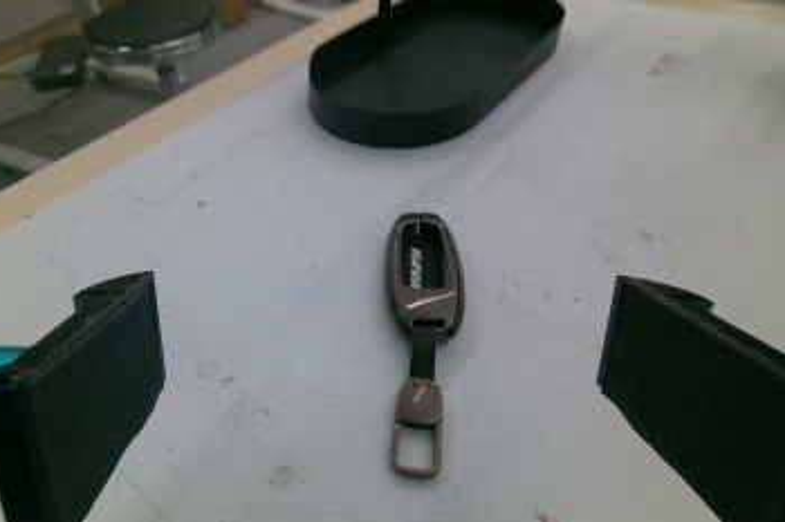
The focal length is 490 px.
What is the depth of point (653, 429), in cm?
8.4
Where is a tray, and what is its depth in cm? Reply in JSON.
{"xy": [413, 75], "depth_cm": 45.4}
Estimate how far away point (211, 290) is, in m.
0.284
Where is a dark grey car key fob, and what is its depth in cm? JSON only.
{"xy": [422, 263], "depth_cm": 27.1}
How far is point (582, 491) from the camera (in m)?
0.197
